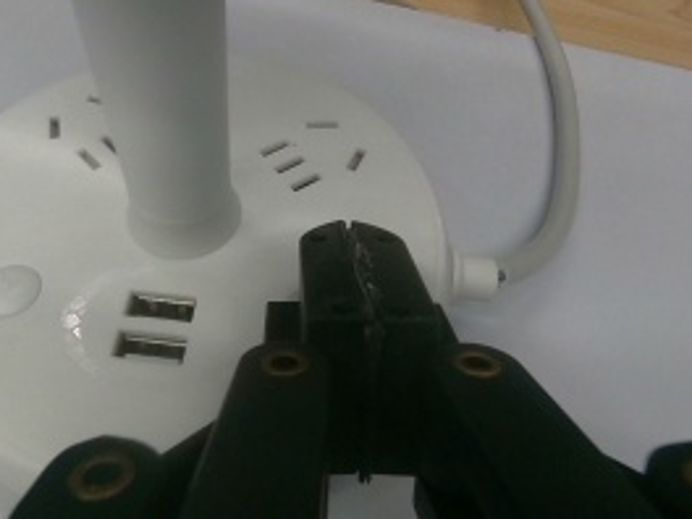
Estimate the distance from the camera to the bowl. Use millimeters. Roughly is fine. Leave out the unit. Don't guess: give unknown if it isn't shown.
unknown

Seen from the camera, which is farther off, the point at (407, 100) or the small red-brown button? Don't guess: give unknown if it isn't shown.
unknown

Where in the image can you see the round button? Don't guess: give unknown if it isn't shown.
(9, 289)

